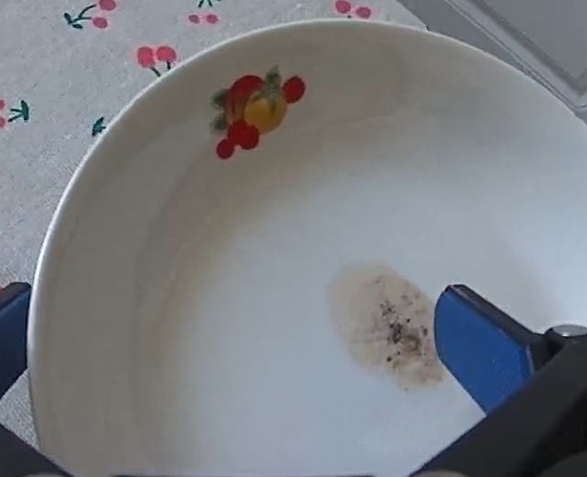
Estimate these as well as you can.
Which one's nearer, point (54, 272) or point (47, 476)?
It's point (47, 476).
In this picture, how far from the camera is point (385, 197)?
Looks like 193 millimeters.
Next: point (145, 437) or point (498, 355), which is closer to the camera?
Point (498, 355) is closest.
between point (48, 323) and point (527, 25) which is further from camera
Point (527, 25) is more distant.
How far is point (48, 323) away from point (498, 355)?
Estimated: 85 millimeters.
